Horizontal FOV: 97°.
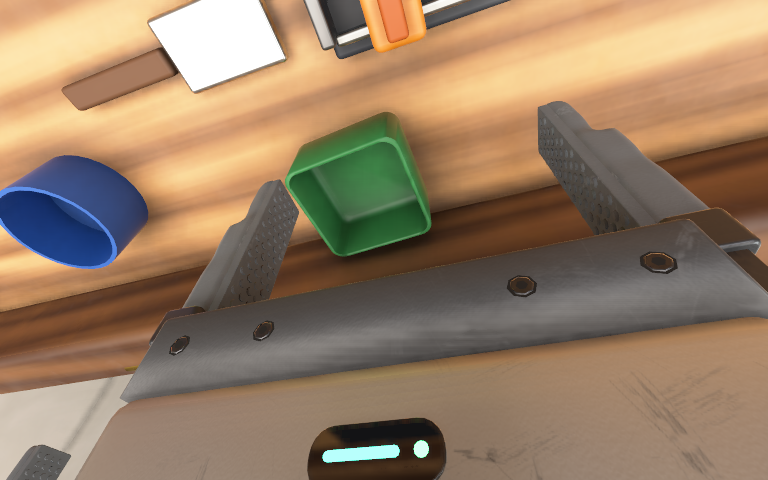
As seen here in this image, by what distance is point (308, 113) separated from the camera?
0.24 meters

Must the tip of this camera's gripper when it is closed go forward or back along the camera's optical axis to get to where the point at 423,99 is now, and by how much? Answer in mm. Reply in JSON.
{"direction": "forward", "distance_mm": 79}

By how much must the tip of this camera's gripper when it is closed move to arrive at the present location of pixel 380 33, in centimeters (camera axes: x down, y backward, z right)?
(-6.2, -0.7, -1.0)

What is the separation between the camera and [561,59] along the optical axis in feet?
0.69

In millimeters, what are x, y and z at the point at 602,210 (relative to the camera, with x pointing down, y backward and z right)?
(-8, -93, 60)

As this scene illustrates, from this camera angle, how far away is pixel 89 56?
0.708 feet

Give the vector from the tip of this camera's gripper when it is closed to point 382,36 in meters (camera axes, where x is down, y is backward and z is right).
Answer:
(-0.061, -0.008, -0.009)

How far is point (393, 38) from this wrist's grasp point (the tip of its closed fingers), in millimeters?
58

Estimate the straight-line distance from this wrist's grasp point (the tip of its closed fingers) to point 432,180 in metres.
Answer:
0.12

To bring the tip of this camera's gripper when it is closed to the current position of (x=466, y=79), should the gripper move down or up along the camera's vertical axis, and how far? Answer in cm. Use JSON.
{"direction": "up", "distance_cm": 7.1}

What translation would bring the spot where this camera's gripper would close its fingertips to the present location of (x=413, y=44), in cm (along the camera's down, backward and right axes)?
(-8.6, -5.7, 0.9)

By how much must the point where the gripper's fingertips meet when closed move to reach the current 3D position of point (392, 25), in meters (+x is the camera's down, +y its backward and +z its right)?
(-0.061, 0.000, -0.005)

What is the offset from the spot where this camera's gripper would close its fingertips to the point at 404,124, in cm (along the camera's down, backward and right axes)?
(-4.9, -9.0, 0.6)

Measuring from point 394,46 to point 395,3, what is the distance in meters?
0.02

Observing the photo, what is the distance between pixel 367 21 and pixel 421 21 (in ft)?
0.08

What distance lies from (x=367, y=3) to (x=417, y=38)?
0.03 meters

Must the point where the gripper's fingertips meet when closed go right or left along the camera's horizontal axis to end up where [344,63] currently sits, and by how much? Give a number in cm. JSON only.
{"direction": "left", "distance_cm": 3.4}

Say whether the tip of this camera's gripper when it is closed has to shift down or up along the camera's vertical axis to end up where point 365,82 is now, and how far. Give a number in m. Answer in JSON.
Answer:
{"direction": "up", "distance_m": 0.070}

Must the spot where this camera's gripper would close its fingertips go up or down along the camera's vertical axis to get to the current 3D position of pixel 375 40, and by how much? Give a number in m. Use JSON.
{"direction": "up", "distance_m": 0.060}

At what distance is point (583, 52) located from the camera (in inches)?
8.13
